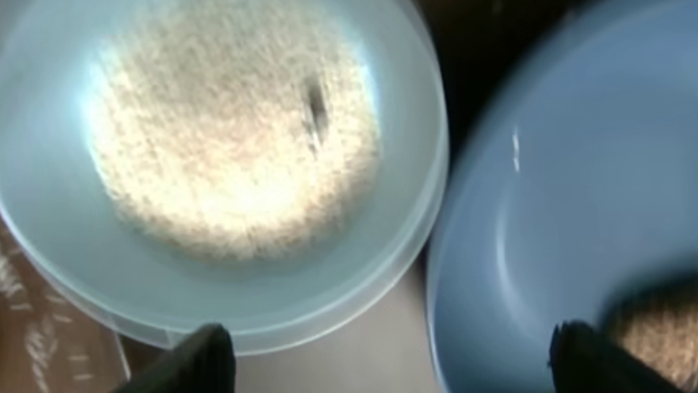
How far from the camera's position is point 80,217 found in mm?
165

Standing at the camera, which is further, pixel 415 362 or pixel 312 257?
pixel 415 362

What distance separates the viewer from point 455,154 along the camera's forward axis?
19.3 centimetres

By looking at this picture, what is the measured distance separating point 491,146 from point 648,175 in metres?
0.073

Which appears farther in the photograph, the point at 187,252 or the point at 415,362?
the point at 415,362

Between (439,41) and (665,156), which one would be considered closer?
(439,41)

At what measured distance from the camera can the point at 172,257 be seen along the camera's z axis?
0.181 meters

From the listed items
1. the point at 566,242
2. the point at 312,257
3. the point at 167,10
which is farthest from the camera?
the point at 566,242

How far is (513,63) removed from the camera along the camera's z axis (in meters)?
0.185

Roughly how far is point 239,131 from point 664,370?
0.199m

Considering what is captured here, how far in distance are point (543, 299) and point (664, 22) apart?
12.0 cm

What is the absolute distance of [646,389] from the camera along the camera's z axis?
0.065 metres

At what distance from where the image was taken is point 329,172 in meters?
0.183

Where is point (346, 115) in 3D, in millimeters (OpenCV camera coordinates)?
(-1, -29, 180)

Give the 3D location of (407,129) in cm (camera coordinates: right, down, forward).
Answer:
(2.1, -2.4, 18.2)

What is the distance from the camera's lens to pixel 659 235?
0.213 meters

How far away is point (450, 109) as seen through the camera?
18.7 cm

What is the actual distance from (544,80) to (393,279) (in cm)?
9.7

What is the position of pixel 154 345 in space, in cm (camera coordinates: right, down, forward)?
(-7.3, 5.6, 20.4)

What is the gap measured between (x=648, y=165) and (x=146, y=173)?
0.636 ft

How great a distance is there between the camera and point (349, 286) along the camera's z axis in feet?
0.594

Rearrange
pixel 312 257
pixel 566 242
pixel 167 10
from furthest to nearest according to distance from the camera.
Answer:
pixel 566 242
pixel 312 257
pixel 167 10

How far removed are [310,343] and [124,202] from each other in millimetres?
89
